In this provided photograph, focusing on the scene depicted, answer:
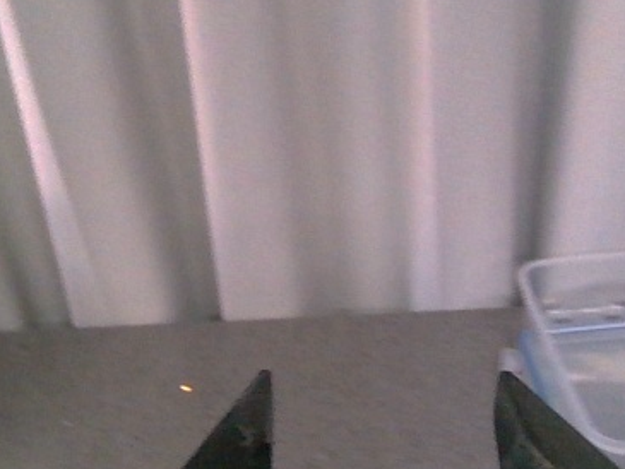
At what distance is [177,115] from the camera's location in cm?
56.6

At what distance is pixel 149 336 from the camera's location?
62.2 centimetres

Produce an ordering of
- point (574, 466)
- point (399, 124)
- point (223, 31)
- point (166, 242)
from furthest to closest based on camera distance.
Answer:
point (166, 242), point (399, 124), point (223, 31), point (574, 466)

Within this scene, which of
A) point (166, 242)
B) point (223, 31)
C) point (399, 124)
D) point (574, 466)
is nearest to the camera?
point (574, 466)

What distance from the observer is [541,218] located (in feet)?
1.912

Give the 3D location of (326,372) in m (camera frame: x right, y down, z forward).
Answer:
(0.011, 0.111, 0.547)

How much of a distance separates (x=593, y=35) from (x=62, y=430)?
1.627 feet

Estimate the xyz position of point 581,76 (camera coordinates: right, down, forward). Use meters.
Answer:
(0.205, -0.121, 0.518)

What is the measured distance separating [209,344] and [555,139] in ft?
1.111

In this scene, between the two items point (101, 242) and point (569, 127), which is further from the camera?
point (101, 242)

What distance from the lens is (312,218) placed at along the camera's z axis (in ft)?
1.948

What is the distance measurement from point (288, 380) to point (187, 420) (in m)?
0.084

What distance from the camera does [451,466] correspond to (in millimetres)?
446

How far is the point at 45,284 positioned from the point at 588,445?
2.074 ft

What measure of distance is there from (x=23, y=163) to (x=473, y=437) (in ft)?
1.405

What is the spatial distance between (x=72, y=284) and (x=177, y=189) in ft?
0.439

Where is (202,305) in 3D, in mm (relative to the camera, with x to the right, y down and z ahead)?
(-105, 68, 652)

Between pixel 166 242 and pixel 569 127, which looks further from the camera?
pixel 166 242

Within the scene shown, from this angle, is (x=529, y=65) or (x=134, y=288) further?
(x=134, y=288)

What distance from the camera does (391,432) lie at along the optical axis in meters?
0.479

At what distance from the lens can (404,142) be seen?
55.8cm

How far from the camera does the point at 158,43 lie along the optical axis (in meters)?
0.534

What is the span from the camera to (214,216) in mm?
585
